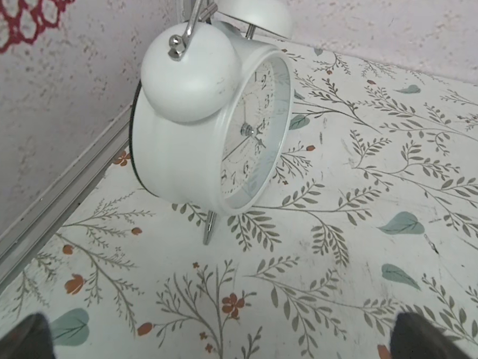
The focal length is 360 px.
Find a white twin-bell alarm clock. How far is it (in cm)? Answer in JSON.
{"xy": [205, 125], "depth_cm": 17.8}
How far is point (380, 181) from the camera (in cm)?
27.3
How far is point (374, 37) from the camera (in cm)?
41.8
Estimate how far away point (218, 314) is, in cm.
20.3
